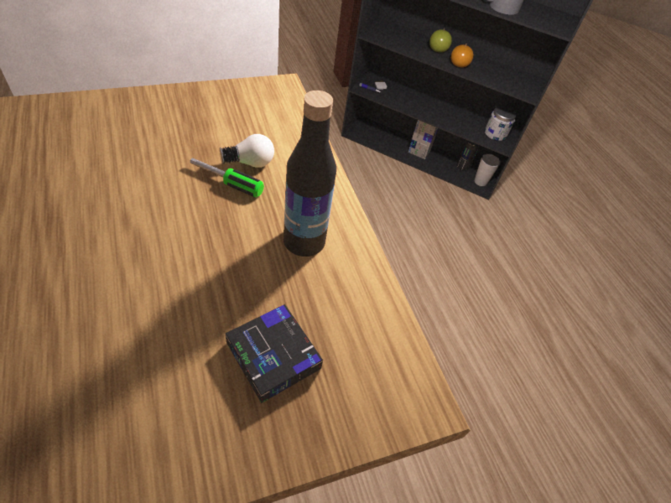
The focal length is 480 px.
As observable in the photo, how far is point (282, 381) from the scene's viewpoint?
1.693 ft

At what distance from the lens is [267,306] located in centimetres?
60.1

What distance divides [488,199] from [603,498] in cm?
103.7

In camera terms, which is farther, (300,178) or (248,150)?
(248,150)

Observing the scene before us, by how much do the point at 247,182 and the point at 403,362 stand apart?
0.338 metres

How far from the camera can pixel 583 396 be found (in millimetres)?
1364

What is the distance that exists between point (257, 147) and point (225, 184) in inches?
2.85

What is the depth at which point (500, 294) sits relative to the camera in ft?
5.099

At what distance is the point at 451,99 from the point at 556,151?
0.601 m

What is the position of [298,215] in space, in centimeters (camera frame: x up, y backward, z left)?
(4.5, -59.4, 4.7)

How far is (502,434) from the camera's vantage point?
1.267 metres

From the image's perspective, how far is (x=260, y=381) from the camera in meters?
0.513

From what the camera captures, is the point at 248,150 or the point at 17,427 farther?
the point at 248,150

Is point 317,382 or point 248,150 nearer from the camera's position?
point 317,382

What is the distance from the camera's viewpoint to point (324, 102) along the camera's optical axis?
0.492 m

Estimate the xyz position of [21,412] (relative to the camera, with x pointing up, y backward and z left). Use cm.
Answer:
(-16.5, -49.0, 32.3)

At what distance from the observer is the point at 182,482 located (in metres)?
0.467

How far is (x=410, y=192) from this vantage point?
180.5 centimetres

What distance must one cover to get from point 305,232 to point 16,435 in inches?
14.83

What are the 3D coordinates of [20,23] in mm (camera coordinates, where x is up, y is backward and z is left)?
(421, -878, 580)

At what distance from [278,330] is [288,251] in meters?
0.141
